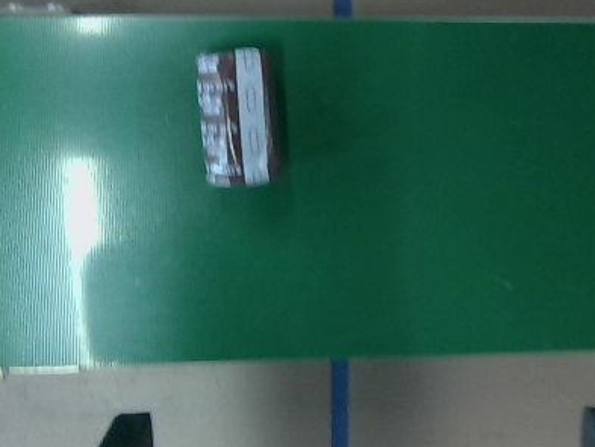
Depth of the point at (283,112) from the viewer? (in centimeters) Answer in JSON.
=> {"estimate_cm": 29.4}
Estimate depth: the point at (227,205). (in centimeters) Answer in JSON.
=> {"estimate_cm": 30.1}
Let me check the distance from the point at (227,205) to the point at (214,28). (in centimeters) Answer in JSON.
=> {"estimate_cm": 7.5}
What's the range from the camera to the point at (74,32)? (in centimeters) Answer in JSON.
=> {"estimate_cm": 28.2}
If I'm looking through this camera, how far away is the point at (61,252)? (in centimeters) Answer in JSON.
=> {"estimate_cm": 30.1}
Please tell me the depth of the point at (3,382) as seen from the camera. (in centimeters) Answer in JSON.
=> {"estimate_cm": 38.3}
